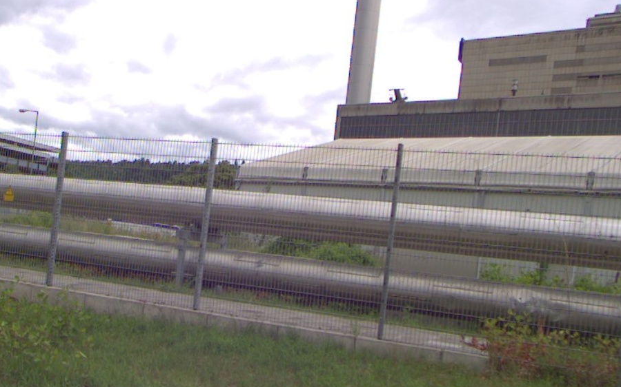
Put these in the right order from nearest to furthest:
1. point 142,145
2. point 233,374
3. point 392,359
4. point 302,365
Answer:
point 233,374 < point 302,365 < point 392,359 < point 142,145

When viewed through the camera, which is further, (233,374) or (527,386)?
(527,386)

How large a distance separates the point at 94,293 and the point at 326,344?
385 cm

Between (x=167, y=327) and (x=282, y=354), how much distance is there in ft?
5.59

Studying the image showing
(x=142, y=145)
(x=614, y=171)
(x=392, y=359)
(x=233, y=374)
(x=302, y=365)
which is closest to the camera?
(x=233, y=374)

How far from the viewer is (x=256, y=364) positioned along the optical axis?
23.7ft

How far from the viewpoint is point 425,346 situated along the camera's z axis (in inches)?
321

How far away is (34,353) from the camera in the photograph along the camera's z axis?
584 centimetres

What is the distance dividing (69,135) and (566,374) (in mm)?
7362

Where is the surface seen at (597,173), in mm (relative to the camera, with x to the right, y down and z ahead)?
(10158, -596, 26417)

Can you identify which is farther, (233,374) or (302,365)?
(302,365)

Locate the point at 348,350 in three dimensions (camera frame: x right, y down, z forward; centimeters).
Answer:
(44, 182, 823)

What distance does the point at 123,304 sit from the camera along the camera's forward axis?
9.29 meters

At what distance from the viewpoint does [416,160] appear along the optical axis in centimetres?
3303

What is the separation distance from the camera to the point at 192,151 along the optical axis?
30.1 ft

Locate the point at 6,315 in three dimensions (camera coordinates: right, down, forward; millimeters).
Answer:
(-3508, 1334, 7390)

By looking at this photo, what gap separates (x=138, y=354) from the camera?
23.4 ft

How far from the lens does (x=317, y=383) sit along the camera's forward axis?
6739 mm

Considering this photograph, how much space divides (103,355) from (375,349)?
10.6 ft

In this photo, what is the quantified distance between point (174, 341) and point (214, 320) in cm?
116

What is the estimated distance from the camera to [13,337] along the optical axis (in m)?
6.87

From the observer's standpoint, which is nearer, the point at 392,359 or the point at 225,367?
the point at 225,367

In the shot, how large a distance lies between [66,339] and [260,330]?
2625 millimetres
